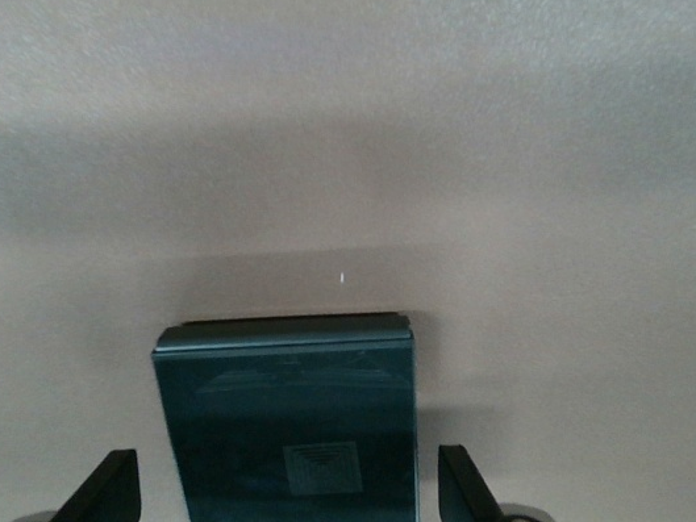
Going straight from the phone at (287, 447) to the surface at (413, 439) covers 3.5 cm.
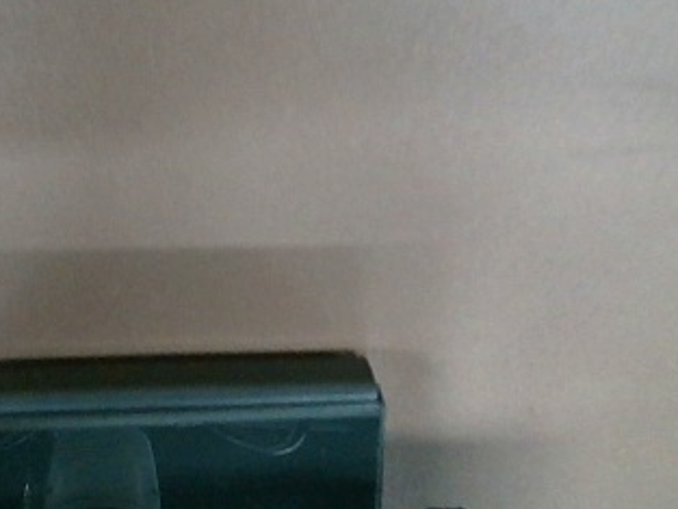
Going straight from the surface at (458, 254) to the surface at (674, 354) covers 4.5 cm.
